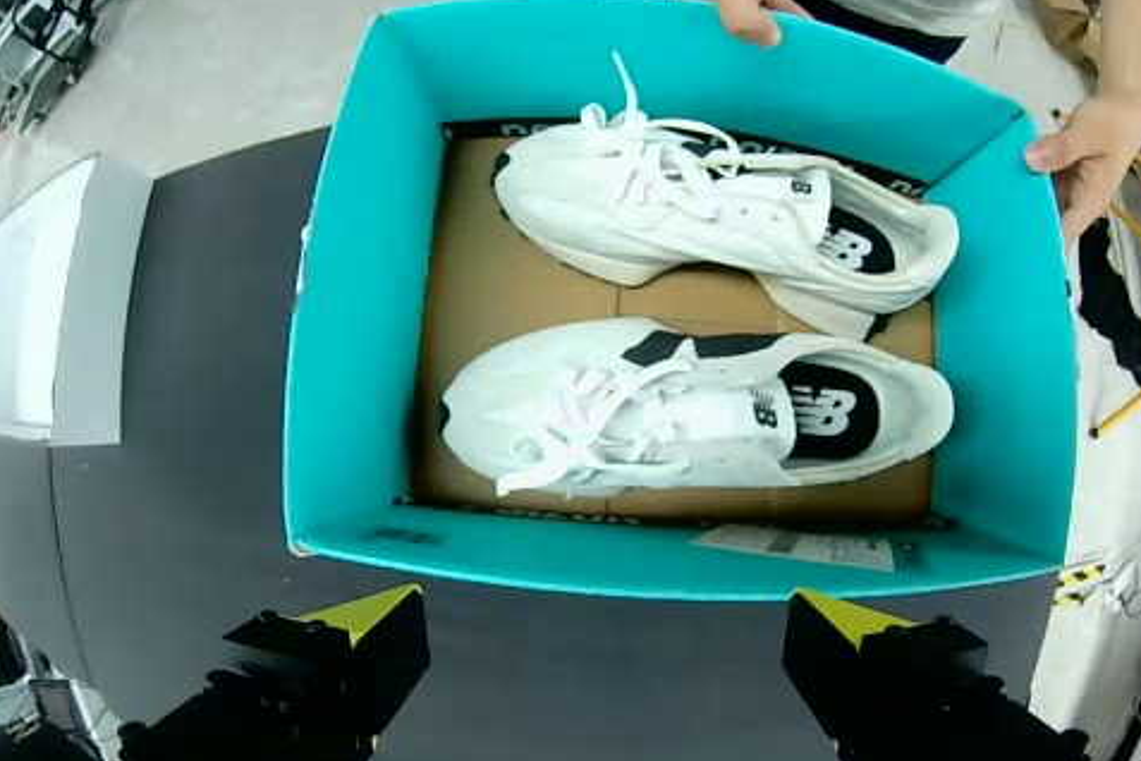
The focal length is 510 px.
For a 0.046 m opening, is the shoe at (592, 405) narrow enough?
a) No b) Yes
a
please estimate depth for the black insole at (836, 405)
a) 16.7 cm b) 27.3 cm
b
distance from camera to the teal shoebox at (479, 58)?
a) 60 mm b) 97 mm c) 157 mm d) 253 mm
d
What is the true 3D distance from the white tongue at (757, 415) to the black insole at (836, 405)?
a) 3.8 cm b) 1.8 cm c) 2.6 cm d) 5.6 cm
d
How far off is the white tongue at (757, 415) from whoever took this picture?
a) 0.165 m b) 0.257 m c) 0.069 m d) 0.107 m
b
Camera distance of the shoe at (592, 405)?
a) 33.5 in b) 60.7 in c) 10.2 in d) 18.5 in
c
